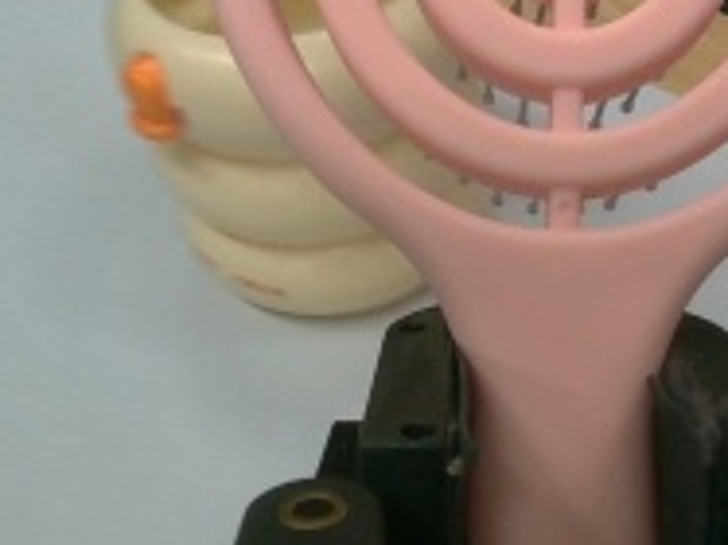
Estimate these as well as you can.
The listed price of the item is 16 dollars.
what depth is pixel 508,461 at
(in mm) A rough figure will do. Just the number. 75
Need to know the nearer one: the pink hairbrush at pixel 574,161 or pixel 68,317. pink hairbrush at pixel 574,161
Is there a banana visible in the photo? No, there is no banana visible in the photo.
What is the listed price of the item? The listed price of the item is 16 dollars.
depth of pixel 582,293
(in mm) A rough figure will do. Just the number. 72
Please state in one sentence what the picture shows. The picture shows a pink hairbrush held between black gripper jaws in front of a cream-coloured ringed container.
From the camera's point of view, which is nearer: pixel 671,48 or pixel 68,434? pixel 671,48
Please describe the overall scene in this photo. A black gripper holds a pink hairbrush with an open, curved-band head and thin bristles. Behind it, a cream-coloured ringed container with a small orange decoration stands on a pale surface.
